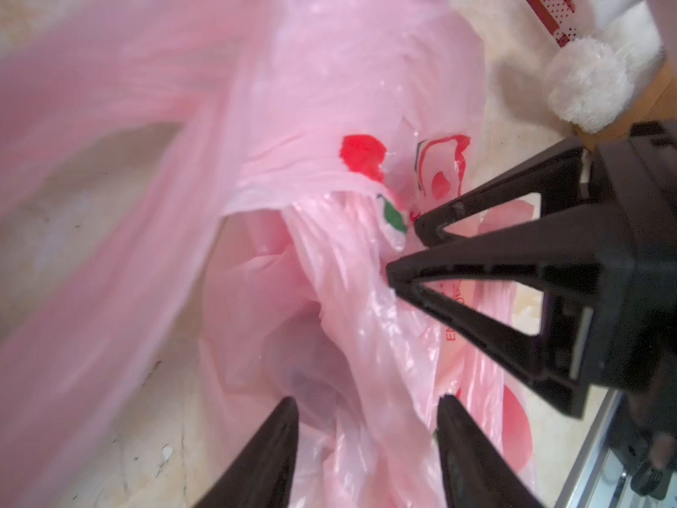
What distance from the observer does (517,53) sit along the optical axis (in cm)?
36.1

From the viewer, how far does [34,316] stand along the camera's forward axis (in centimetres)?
17.9

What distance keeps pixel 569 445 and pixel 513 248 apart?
0.278 m

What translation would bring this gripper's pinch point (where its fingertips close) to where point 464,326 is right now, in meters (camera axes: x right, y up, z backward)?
(0.044, 0.021, -0.020)

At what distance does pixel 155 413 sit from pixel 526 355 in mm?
205

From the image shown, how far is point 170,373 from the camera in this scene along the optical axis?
7.47 inches

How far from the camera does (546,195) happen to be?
0.120 m

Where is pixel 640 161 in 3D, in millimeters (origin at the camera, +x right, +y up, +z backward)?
(101, 29, -85)

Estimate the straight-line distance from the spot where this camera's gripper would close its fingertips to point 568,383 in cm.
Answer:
6.8

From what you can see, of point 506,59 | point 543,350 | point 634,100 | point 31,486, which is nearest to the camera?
point 543,350

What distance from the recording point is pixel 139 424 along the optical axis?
0.180 m

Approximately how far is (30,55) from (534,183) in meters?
0.306

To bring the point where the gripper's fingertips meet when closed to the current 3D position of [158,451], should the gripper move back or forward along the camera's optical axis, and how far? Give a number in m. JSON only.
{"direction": "forward", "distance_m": 0.084}

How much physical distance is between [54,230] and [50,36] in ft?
0.402

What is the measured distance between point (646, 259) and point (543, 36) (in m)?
0.507

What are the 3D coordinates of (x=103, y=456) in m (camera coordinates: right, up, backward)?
(-0.130, -0.106, -0.173)

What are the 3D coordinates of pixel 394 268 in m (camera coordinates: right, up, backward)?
(0.026, -0.006, -0.125)

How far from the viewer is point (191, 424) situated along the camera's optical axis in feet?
0.609

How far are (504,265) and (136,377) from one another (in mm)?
210

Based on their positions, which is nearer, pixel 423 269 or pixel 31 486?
pixel 423 269

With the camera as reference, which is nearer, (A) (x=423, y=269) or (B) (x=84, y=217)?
(A) (x=423, y=269)

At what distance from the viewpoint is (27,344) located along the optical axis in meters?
0.174

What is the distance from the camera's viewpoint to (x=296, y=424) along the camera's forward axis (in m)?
0.098

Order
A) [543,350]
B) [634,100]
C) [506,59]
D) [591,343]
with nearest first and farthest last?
1. [591,343]
2. [543,350]
3. [634,100]
4. [506,59]

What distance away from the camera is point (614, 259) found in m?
0.061

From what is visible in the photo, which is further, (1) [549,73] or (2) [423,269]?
(1) [549,73]

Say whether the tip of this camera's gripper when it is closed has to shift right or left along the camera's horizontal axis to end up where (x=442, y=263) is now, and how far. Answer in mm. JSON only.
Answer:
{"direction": "right", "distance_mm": 31}
